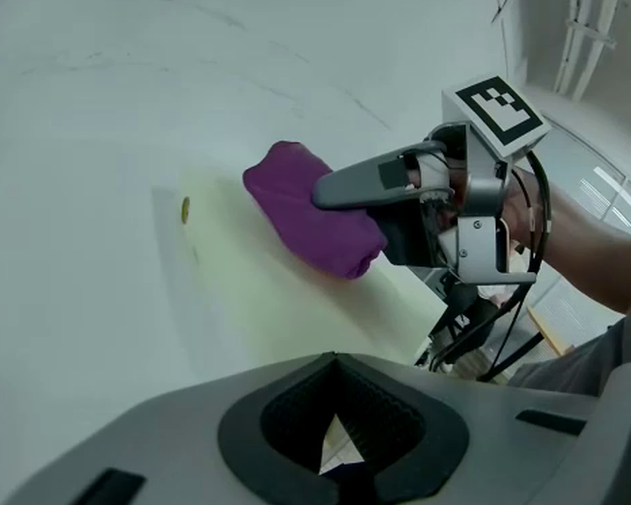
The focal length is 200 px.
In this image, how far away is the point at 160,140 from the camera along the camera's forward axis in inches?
15.06

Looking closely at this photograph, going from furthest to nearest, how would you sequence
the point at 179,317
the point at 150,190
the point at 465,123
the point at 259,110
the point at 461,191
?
the point at 259,110, the point at 150,190, the point at 179,317, the point at 461,191, the point at 465,123

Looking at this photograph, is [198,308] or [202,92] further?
[202,92]

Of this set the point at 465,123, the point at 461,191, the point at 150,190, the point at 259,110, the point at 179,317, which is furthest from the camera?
the point at 259,110

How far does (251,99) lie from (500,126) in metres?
0.541

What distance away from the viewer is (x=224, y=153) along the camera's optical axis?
1.636 feet

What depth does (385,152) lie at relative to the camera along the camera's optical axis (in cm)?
86.4

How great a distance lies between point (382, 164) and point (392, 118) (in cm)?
83.7

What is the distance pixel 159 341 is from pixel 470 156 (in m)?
0.264

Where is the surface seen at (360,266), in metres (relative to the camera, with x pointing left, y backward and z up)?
(-0.037, -0.165, -0.011)

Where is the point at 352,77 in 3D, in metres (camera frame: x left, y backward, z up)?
(-0.107, -0.536, 0.560)

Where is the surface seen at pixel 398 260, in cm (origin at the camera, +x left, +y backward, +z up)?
(-8.0, -18.8, -0.8)

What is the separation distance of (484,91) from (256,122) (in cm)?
53.4

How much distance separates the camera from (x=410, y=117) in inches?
31.34

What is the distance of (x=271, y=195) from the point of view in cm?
17.7

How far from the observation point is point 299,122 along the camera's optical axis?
1.836 feet

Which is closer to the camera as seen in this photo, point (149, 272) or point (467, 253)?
point (467, 253)

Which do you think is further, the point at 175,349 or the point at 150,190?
the point at 150,190

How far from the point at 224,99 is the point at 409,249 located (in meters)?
0.525

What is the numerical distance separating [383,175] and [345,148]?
68.4cm

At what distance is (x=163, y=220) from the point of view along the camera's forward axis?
0.793ft

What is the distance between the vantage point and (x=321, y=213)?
0.164 m

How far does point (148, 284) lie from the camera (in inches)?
6.70
